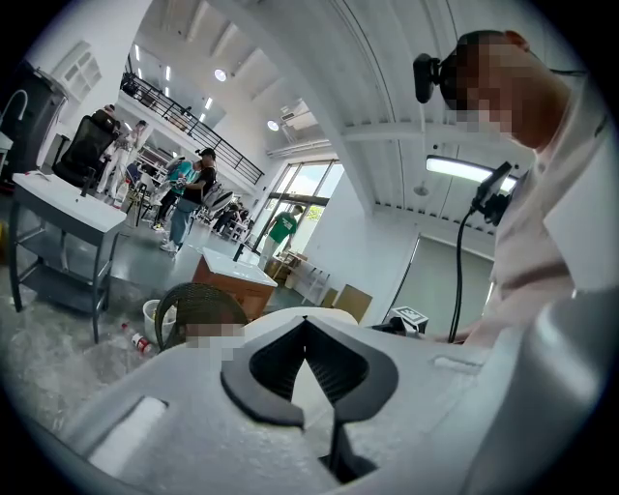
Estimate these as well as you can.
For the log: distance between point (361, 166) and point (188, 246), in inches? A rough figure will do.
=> Approximately 147 in
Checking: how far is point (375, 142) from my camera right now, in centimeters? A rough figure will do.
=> Approximately 172 cm
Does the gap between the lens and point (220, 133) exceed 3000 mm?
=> Yes
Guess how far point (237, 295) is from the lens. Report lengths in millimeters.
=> Approximately 1031 mm
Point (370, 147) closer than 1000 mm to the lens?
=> No
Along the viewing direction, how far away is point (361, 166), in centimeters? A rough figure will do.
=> Approximately 228 cm
